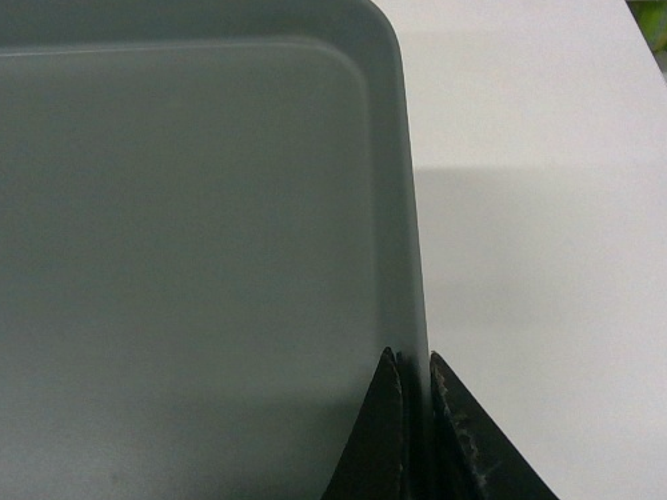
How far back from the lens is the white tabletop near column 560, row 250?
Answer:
8.8 in
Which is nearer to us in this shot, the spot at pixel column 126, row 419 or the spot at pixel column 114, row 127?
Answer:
the spot at pixel column 126, row 419
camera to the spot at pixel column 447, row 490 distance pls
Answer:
3.1 in
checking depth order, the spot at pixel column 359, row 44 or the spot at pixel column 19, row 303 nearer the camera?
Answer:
the spot at pixel column 19, row 303
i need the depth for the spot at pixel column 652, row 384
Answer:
7.5 in
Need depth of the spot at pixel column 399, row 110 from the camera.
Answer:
4.9 in
